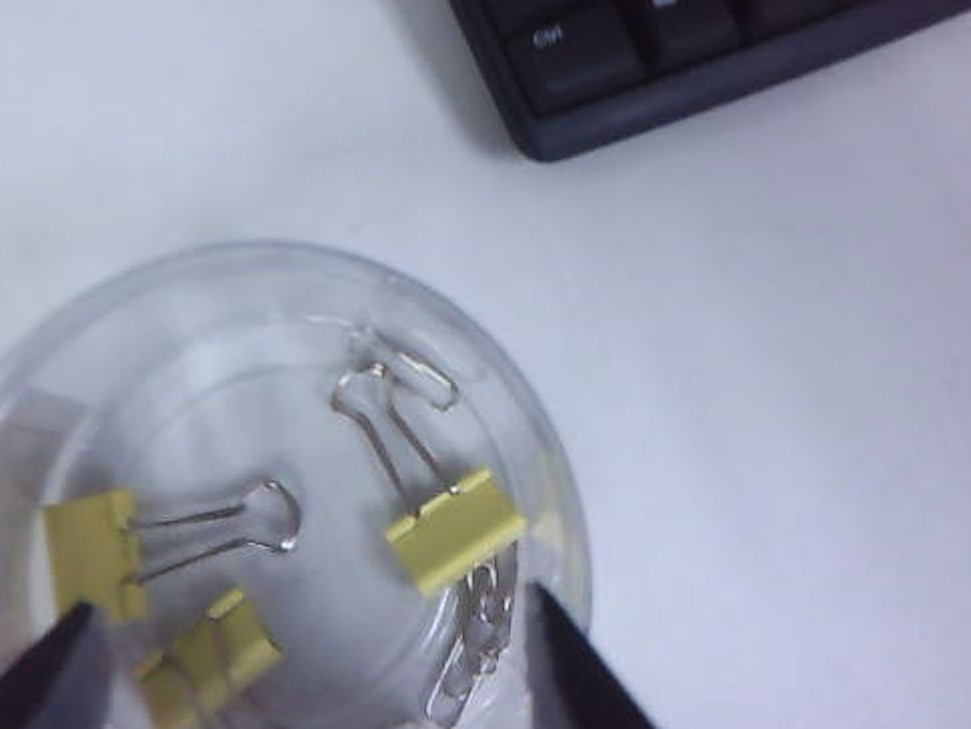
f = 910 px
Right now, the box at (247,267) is 0.12 meters from the gripper tips.
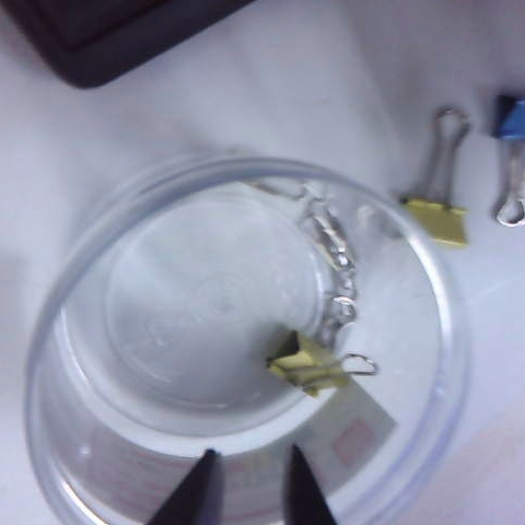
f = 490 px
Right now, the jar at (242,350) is 0.08 meters from the gripper tips.
